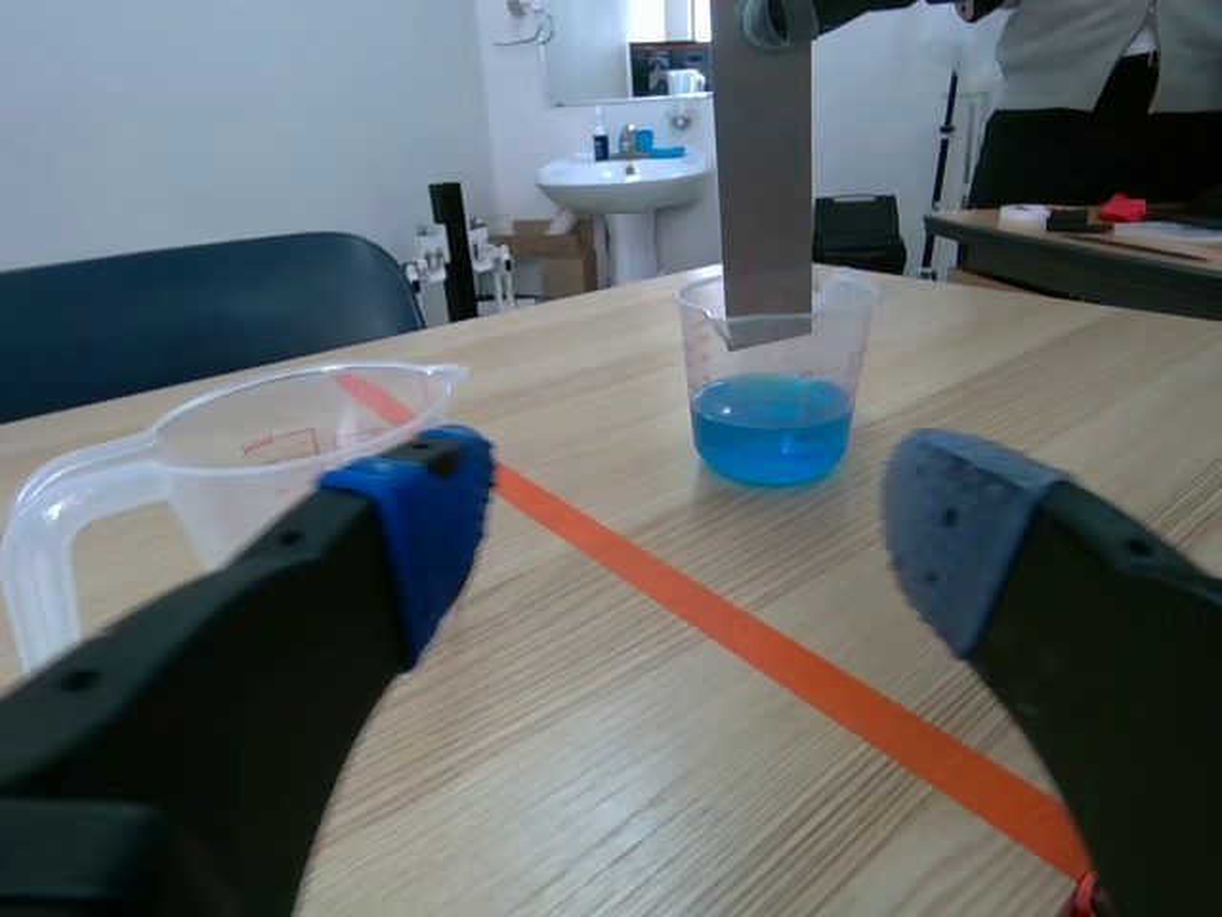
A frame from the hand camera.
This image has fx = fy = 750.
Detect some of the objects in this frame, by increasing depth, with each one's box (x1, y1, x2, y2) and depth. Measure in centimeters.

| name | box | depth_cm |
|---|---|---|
| orange tape strip | [342, 376, 1088, 879] | 18.9 |
| clear plastic measuring cup | [0, 361, 468, 671] | 25.5 |
| clear plastic measuring cup | [678, 269, 878, 485] | 33.8 |
| dark blue chair | [0, 233, 424, 422] | 63.5 |
| red cloth | [1098, 195, 1148, 224] | 95.7 |
| white tape roll | [999, 204, 1050, 227] | 97.8 |
| black case | [811, 195, 907, 275] | 239.8 |
| white pedestal sink | [537, 153, 712, 285] | 241.1 |
| cardboard box | [491, 220, 598, 300] | 255.1 |
| wall mirror | [542, 0, 712, 105] | 262.2 |

